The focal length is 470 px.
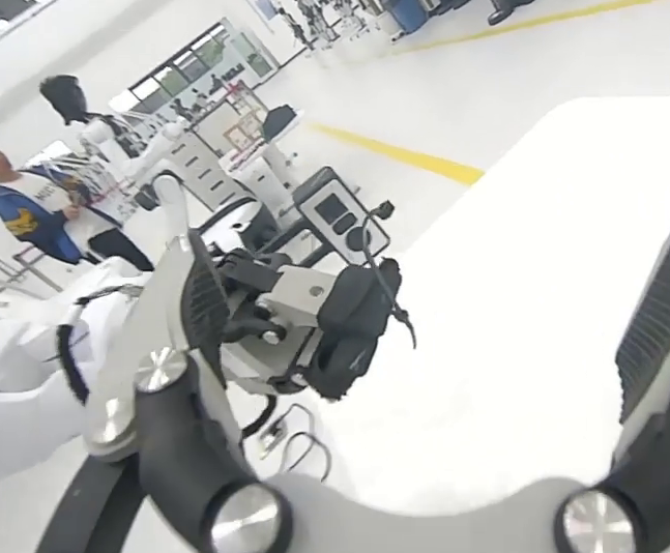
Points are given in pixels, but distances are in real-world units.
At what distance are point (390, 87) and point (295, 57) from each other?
106.68 inches

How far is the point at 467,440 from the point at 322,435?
19.1 cm

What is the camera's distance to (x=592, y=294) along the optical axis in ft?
1.339

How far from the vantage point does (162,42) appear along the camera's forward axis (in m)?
6.145

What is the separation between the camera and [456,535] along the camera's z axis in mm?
62

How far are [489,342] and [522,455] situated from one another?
12.2cm

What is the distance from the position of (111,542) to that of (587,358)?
383 millimetres

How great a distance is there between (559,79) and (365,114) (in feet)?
6.424

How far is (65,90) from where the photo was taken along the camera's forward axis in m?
2.577

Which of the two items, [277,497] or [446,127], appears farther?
[446,127]

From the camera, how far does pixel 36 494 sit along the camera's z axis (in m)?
2.840

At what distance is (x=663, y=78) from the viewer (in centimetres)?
158.2

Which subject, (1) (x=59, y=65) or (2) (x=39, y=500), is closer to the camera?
(2) (x=39, y=500)

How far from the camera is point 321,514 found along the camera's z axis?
0.068 m

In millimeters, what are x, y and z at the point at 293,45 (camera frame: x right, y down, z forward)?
(-531, -3139, 6009)

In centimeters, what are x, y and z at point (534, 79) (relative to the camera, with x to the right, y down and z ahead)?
(112.2, -110.8, 228.9)

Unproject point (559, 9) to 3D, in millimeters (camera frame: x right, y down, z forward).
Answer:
(1556, -1855, 2716)

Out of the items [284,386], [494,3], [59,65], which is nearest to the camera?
[284,386]

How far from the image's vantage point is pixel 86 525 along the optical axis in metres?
0.082

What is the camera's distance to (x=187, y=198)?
3.387 meters

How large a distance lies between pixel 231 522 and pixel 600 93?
2.293m

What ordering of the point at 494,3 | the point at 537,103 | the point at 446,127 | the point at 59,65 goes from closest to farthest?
the point at 537,103, the point at 446,127, the point at 494,3, the point at 59,65

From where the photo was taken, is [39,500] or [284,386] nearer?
[284,386]
